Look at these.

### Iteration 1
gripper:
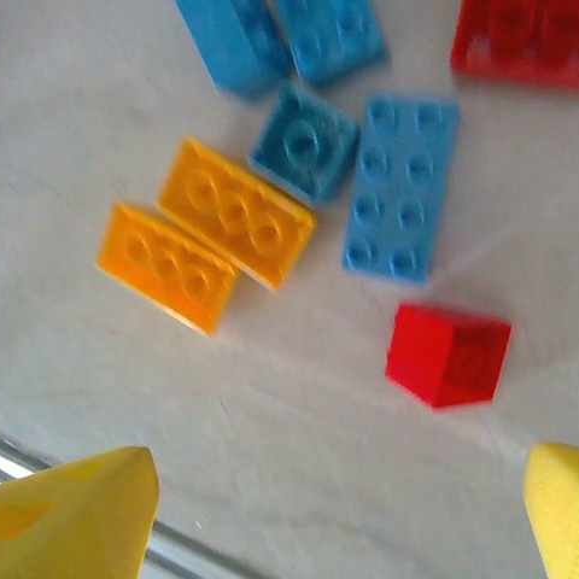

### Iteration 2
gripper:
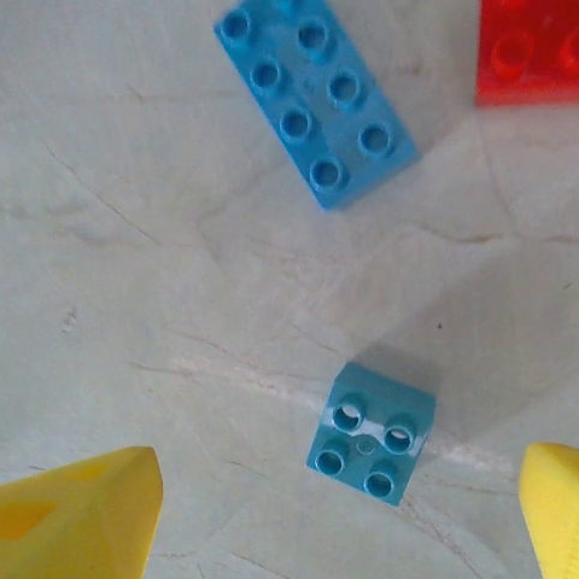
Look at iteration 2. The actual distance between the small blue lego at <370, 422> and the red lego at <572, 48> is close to 4 inches.
